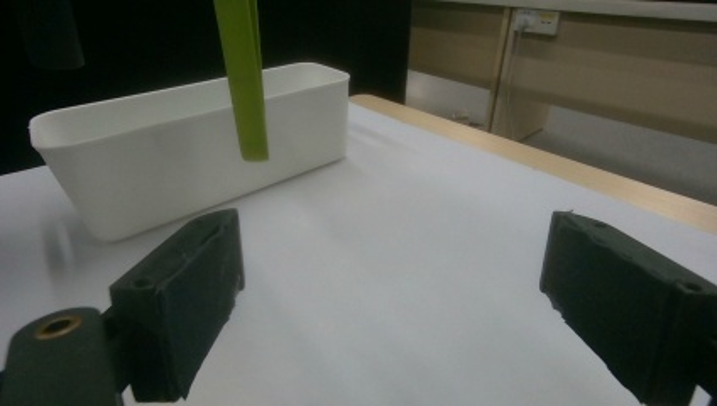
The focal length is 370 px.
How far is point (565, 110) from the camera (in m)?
2.183
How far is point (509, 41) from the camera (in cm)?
154.5
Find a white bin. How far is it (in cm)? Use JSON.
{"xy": [137, 151], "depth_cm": 28.5}
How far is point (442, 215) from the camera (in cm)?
33.6
